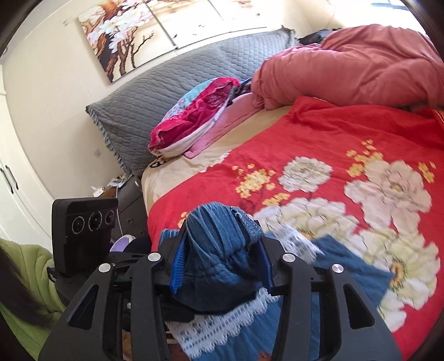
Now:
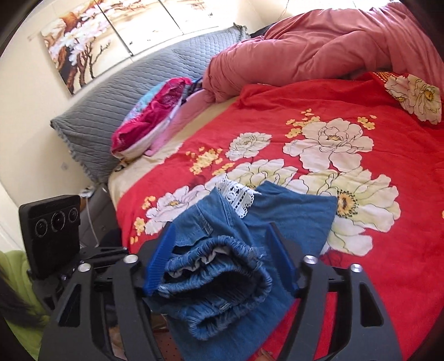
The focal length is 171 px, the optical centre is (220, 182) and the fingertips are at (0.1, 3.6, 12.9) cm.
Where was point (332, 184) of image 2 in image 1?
[389, 248]
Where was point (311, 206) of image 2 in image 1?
[369, 280]
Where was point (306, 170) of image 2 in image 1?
[367, 224]
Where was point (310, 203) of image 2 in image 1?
[370, 276]
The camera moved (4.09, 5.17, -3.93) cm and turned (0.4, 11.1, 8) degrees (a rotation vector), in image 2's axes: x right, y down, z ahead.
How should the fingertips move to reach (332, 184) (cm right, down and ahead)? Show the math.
Match in image 1: (389, 248)
Lens distortion: too large to triangulate
Depth ≈ 19.5 cm
Right of the camera ≈ 15.1 cm
Down from the camera ≈ 0.2 cm
Offset = (right, down, depth) − fingertips = (15.1, 0.2, 19.5) − (0.1, 3.6, 12.9) = (15.0, -3.4, 6.6) cm
If I closed now, would that point be between the fingertips? no
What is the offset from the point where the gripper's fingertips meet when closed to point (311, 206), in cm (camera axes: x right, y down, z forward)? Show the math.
Match in image 1: (369, 280)
Lens distortion: too large to triangulate
Depth ≈ 16.2 cm
Right of the camera ≈ 9.6 cm
Down from the camera ≈ 2.5 cm
Offset = (right, down, depth) − fingertips = (9.6, 2.5, 16.2) − (0.1, 3.6, 12.9) = (9.5, -1.1, 3.3) cm
If I closed now, would that point be between the fingertips? no
